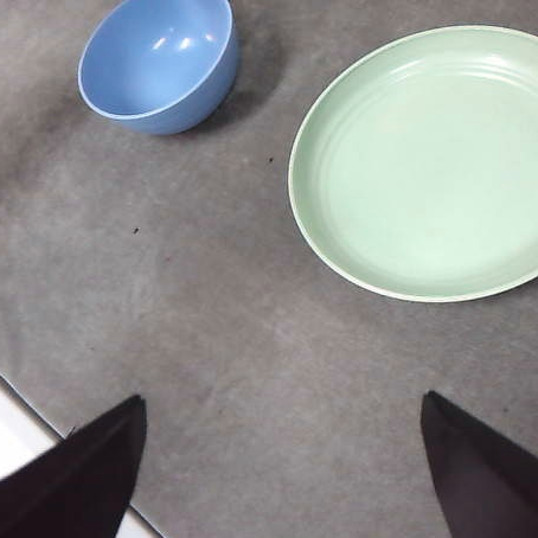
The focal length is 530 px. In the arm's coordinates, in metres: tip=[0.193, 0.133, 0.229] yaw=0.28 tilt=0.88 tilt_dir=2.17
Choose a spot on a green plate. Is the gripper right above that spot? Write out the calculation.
Green plate: at (456, 160)
Going straight down, the gripper lands at: (414, 490)
Error right in the image ≈ 0.051 m
Error up in the image ≈ 0.206 m
Image right, in the arm's axes = (cos(yaw), sin(yaw)) = (cos(0.28), sin(0.28)) = (0.961, 0.276)
Image up, in the arm's axes = (-sin(yaw), cos(yaw)) = (-0.276, 0.961)
Move = error right × image right + error up × image up = 0.051 × (0.961, 0.276) + 0.206 × (-0.276, 0.961) = (-0.008, 0.212) m
New position = tip + move = (0.193, 0.133) + (-0.008, 0.212) = (0.185, 0.345) m
Distance to move = √((-0.008)² + 0.212²) = 0.212 m
Lined up (within 0.02 m)? 0.212 ≥ 0.02, so no
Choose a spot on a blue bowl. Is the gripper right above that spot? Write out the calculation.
Blue bowl: at (159, 59)
Going straight down, the gripper lands at: (414, 490)
Error right in the image ≈ -0.185 m
Error up in the image ≈ 0.364 m
Image right, in the arm's axes = (cos(yaw), sin(yaw)) = (cos(0.28), sin(0.28)) = (0.961, 0.276)
Image up, in the arm's axes = (-sin(yaw), cos(yaw)) = (-0.276, 0.961)
Move = error right × image right + error up × image up = -0.185 × (0.961, 0.276) + 0.364 × (-0.276, 0.961) = (-0.278, 0.299) m
New position = tip + move = (0.193, 0.133) + (-0.278, 0.299) = (-0.085, 0.432) m
Distance to move = √((-0.278)² + 0.299²) = 0.408 m
Lined up (within 0.02 m)? 0.408 ≥ 0.02, so no
